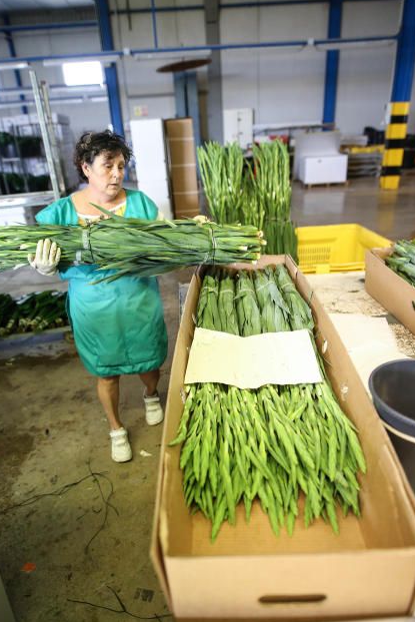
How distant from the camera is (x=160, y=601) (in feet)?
5.20

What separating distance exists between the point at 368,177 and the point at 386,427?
12722mm

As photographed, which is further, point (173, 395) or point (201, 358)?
point (201, 358)

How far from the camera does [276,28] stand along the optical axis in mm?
11895

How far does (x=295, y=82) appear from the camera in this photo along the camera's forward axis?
12.7 metres

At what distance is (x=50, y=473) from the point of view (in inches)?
88.9

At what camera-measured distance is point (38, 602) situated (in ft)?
5.31

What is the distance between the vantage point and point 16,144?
644 cm

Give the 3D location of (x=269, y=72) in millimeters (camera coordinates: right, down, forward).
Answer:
(1882, -7247, 12503)

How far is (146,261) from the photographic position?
163cm

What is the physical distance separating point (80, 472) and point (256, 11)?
13.5 meters

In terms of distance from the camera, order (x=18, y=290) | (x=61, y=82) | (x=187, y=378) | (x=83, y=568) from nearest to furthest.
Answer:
1. (x=187, y=378)
2. (x=83, y=568)
3. (x=18, y=290)
4. (x=61, y=82)

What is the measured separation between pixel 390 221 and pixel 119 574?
6.82 m

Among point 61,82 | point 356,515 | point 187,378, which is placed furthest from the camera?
point 61,82

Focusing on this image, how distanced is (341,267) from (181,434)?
1.82 metres

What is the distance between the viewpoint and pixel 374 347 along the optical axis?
161 centimetres

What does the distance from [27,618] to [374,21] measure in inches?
601

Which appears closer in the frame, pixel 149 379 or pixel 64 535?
pixel 64 535

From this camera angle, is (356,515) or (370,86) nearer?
(356,515)

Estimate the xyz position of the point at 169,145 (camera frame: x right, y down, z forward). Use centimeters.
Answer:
(-56, -245, 606)

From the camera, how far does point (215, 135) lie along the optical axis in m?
12.5

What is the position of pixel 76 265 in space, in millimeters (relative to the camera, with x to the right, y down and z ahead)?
(-543, -190, 1683)

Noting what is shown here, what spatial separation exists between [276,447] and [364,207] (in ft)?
26.1
